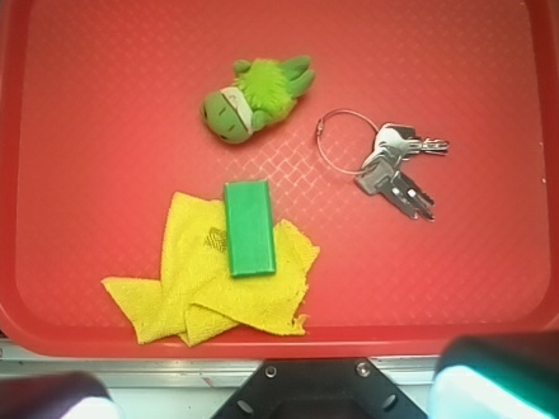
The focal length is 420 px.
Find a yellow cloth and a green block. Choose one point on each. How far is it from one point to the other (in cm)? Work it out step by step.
Yellow cloth: at (208, 272), depth ≈ 26.6 cm
Green block: at (248, 227), depth ≈ 26.1 cm
Gap across the image ≈ 3.8 cm
Depth gap = 26.6 − 26.1 = 0.5 cm
Straight-line distance = √(gap across the image² + depth gap²) = √(3.8² + 0.5²) = 3.8 cm
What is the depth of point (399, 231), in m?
0.29
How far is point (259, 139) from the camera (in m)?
0.29
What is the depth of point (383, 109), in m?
0.29
